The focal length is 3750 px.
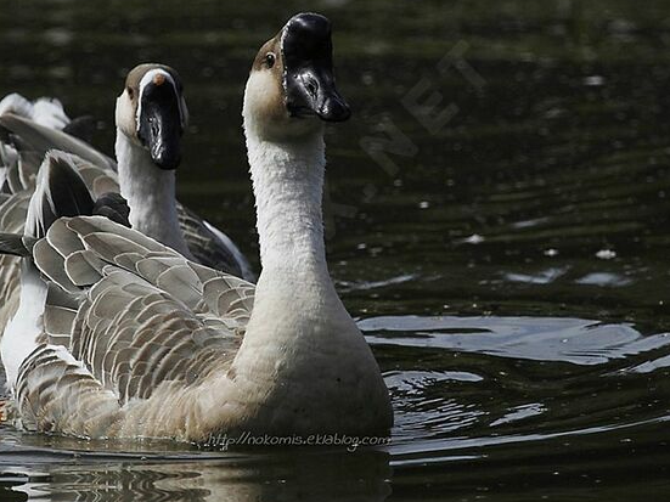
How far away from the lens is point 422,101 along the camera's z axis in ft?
113

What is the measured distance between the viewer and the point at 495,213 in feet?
89.6

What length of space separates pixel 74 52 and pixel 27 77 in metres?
2.42

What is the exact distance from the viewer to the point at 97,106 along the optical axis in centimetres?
3454

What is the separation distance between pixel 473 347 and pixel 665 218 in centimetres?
534

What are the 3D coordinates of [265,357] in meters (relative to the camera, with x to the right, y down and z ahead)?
(-0.30, 0.47, 16.40)

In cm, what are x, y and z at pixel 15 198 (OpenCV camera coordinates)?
(-215, -35, 2527)

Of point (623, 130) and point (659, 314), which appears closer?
point (659, 314)

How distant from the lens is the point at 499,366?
67.4ft

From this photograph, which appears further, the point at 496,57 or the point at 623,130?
the point at 496,57

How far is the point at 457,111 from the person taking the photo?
3392cm

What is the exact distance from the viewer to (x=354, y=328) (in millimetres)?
16690

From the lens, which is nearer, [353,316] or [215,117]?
[353,316]

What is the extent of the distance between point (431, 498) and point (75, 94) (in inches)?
811

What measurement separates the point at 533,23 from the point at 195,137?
951 cm

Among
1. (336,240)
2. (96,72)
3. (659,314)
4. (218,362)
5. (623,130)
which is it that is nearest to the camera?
(218,362)

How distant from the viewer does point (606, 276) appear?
78.7ft

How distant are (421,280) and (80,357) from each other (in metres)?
6.02

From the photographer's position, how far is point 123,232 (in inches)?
782

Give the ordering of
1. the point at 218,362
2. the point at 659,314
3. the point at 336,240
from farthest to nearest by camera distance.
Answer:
the point at 336,240, the point at 659,314, the point at 218,362

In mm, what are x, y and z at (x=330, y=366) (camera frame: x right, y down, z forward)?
(-21, 505, 16423)

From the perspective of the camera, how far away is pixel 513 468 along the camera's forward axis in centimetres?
1611

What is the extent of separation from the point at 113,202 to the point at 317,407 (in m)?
5.52
